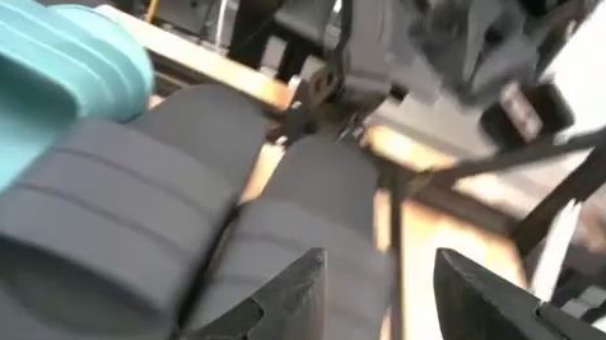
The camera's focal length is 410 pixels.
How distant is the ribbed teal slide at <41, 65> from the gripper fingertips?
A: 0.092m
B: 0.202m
B: 0.202m
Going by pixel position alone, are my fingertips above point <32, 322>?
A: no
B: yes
B: yes
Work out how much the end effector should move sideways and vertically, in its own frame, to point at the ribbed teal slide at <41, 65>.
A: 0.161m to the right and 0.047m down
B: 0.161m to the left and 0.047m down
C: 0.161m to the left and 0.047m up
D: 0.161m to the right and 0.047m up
C: 0.161m to the left and 0.047m up
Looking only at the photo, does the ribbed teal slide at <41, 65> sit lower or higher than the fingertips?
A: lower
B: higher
B: higher
